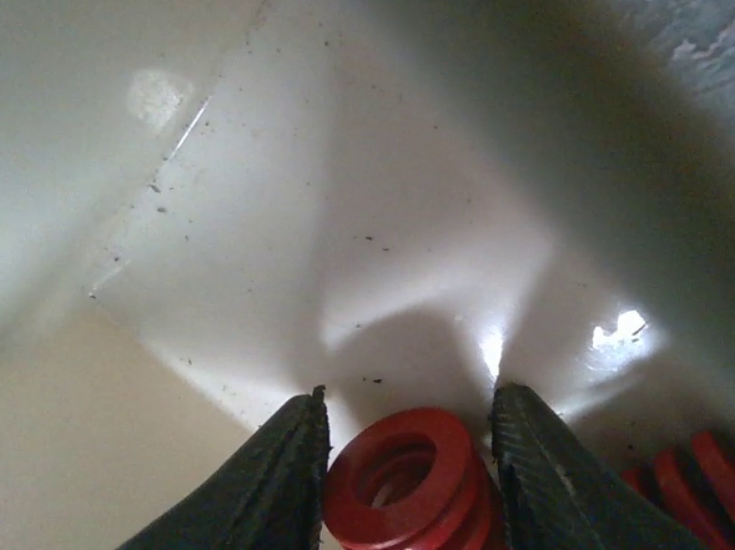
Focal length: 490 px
### How far is the large red spring at <718, 490> displaced vertically from the end effector's aim, in the end effector frame?
0.003 m down

### How much left-right adjustment before the fingers are lined up with the large red spring at <718, 490>?
0.056 m to the right

### Estimate the vertical offset, in the gripper frame, from the end-effector axis to the small red spring at <424, 455>.
0.009 m down

### To get my fingers lined up with the small red spring at <424, 455>, which way and how far do I move sideways?
0.005 m to the right

